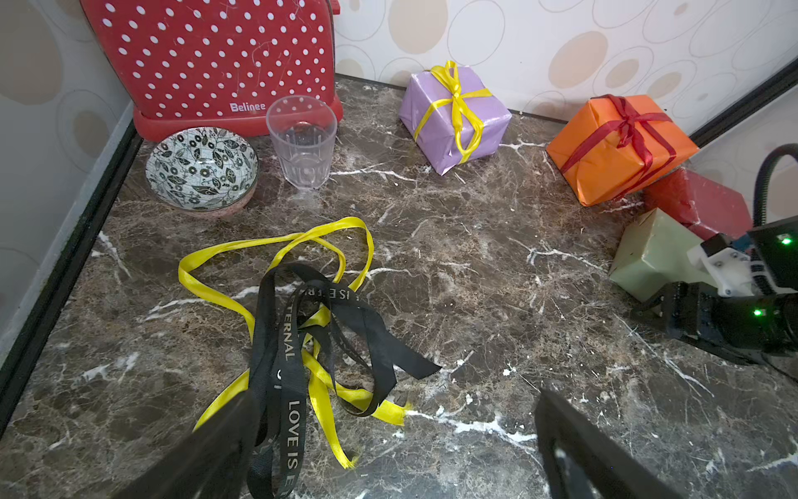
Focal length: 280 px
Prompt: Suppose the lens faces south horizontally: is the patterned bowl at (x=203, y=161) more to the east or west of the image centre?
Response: East

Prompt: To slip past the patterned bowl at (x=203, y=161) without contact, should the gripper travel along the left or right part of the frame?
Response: Right

